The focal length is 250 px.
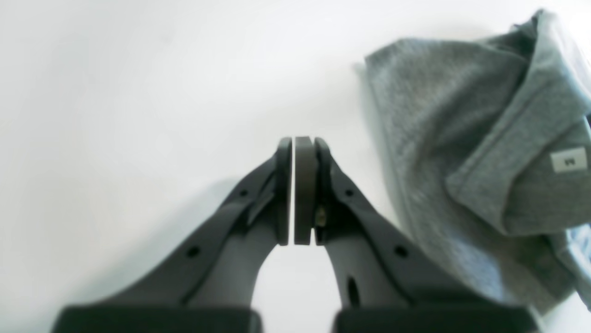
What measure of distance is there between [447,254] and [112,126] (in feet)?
0.688

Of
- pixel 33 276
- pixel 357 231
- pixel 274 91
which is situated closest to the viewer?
pixel 357 231

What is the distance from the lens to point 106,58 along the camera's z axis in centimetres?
14.4

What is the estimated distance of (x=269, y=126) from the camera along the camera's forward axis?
0.156 meters

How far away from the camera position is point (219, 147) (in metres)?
0.145

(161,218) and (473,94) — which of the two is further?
(473,94)

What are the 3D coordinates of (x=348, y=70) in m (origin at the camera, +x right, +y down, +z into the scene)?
(0.034, -0.071, 0.180)

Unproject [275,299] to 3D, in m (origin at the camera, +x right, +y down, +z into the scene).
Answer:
(-0.013, 0.067, 0.129)

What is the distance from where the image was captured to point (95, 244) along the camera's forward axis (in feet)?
0.388

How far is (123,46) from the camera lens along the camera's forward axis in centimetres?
14.8

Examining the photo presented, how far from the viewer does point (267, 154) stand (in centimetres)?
15.0

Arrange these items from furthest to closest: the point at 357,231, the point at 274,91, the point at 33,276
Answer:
the point at 274,91 > the point at 33,276 > the point at 357,231

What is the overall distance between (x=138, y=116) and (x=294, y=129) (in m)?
0.090

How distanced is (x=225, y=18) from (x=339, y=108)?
0.099m

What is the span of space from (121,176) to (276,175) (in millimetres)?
92

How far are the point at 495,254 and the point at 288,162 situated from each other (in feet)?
0.519

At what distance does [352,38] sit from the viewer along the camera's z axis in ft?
0.618

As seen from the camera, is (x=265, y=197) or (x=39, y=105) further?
(x=39, y=105)

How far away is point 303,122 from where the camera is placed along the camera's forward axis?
6.35 inches

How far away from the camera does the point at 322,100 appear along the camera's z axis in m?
0.169

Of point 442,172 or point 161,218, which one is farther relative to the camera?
point 442,172

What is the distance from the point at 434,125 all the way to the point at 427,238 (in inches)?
2.95

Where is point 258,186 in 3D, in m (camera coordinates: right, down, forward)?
(-0.014, 0.006, 0.087)
